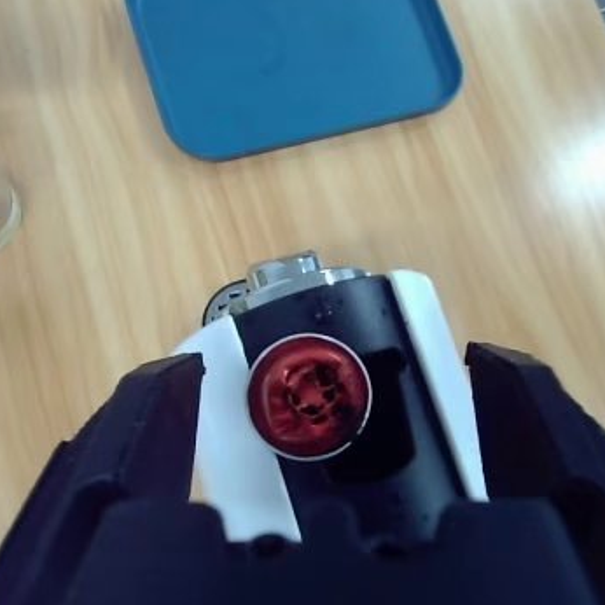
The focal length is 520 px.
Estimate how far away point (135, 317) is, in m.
0.366
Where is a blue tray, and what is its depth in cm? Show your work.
Position in the image: (277, 42)
Edge pixels: (147, 70), (436, 3)
Span in the image = √((436 − 147)² + (70 − 3)²) = 297 px
True span ≈ 24.4 cm
Depth = focal length × true span ÷ span in the image = 520 × 24.4 ÷ 297 = 42.7 cm
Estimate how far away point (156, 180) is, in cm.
38.3
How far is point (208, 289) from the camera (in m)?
0.376
